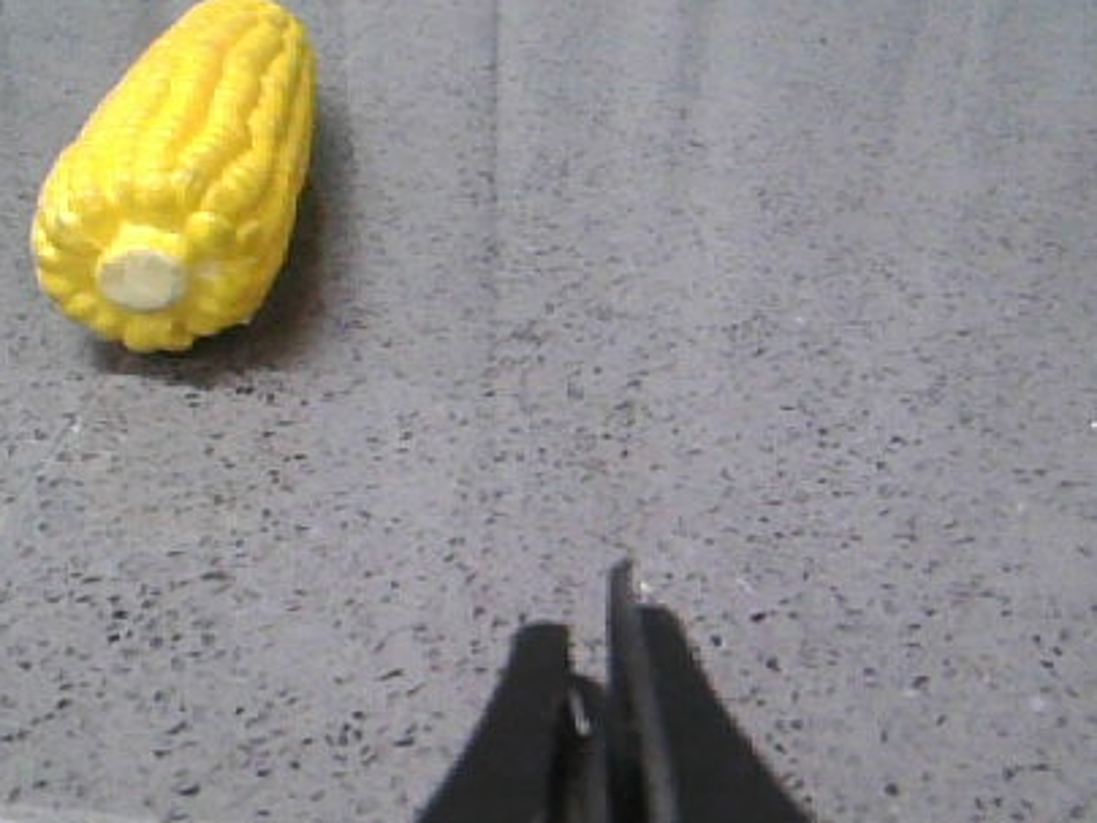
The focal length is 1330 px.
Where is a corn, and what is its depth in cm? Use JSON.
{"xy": [164, 215], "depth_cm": 26.6}
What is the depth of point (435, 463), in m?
0.264
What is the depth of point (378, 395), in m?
0.284
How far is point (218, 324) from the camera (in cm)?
28.1
